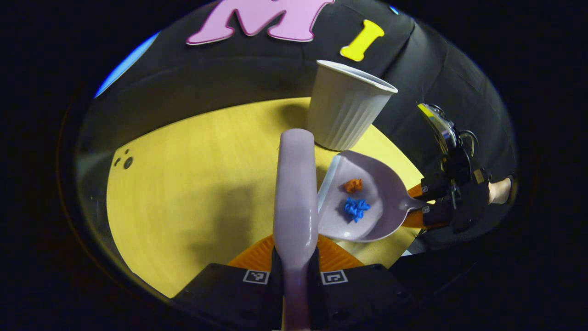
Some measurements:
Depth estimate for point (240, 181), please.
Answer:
253 mm
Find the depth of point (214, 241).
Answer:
178 mm
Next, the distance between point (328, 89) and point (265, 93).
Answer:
292 mm
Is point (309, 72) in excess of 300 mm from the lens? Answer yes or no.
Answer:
yes
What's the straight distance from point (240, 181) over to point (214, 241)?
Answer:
129 mm
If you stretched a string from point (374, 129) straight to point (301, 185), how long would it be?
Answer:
474 mm
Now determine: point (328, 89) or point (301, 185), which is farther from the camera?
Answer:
point (328, 89)
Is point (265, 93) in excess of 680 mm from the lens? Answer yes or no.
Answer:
no
